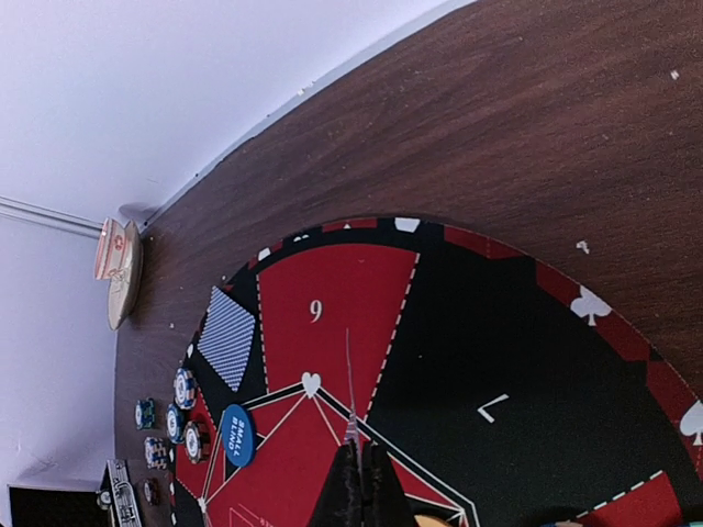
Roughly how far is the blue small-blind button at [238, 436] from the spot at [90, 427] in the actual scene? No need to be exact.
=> 62 centimetres
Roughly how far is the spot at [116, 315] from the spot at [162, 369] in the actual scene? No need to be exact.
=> 27 centimetres
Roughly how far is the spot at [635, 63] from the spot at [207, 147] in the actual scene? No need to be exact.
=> 42 centimetres
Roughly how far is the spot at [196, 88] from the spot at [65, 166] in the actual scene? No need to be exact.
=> 31 centimetres
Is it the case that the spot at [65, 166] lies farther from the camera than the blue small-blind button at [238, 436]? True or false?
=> true
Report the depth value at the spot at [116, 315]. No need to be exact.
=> 58 centimetres
